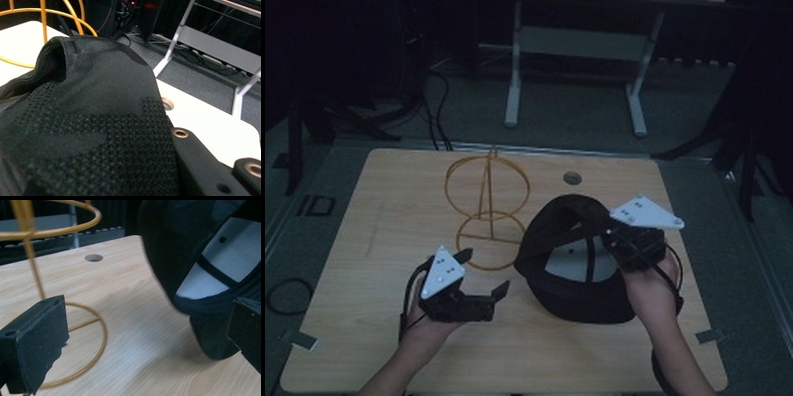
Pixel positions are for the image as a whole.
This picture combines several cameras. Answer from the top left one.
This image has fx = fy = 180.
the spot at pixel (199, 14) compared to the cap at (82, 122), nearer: The cap at (82, 122)
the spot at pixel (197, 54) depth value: 2.13 meters
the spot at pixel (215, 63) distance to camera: 2.11 meters
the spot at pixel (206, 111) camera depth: 0.50 meters
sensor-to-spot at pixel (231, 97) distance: 1.70 meters
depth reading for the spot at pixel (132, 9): 1.92 meters
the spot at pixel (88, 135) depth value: 0.06 meters
